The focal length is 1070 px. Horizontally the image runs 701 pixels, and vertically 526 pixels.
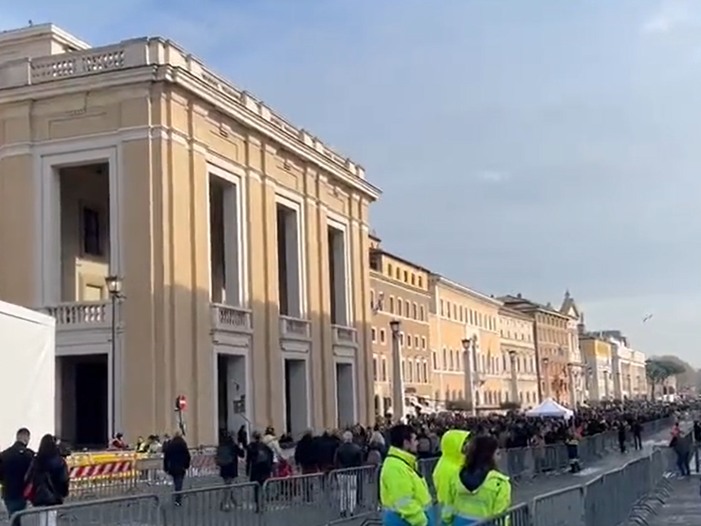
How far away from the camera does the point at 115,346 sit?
33.1 meters

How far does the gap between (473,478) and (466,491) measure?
0.42 ft

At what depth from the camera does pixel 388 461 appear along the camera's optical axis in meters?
8.39

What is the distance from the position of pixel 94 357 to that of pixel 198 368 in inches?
181

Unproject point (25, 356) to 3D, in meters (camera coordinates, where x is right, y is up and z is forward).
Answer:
(-7.64, -2.21, 24.89)

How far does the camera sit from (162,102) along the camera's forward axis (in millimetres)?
33917

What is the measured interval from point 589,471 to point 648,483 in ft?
43.3

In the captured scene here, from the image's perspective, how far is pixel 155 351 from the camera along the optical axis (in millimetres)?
33130

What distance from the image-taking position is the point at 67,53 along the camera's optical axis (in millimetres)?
35174

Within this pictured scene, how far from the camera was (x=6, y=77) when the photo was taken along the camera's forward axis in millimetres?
35712

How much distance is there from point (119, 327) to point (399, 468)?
85.9ft

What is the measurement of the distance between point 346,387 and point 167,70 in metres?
21.2

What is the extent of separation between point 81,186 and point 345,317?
1517 cm

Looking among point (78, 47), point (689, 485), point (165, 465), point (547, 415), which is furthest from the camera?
point (547, 415)

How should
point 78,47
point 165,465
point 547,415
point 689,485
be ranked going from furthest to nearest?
point 547,415
point 78,47
point 689,485
point 165,465

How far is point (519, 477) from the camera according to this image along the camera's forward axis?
28.5 meters

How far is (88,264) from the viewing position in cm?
4034

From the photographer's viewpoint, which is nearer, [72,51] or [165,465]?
[165,465]

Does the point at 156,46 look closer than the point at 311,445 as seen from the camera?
No

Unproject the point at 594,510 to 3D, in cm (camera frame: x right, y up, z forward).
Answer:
(273, -277, 1215)

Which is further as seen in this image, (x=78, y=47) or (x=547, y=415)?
(x=547, y=415)

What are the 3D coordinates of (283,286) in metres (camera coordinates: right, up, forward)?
(-2.87, -1.02, 46.04)

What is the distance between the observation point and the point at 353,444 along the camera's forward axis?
67.0 ft
